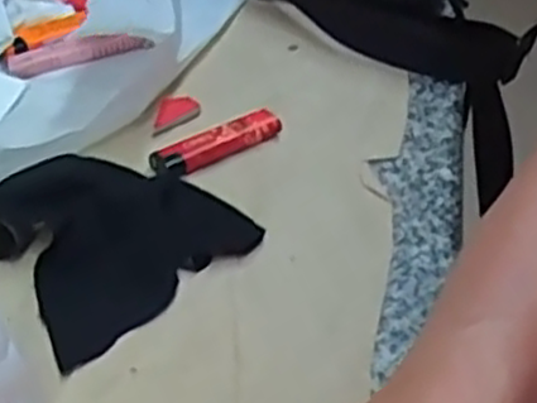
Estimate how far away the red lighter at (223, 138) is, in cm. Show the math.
Edge pixels: (152, 171), (277, 117)
Physical size ≈ 7.2 cm
Size in the image = √((277 - 152)² + (171 - 117)²) = 136 px
Focal length ≈ 910 px
Distance from the camera = focal length · physical size / size in the image = 910 · 7.2 / 136 = 48.2 cm
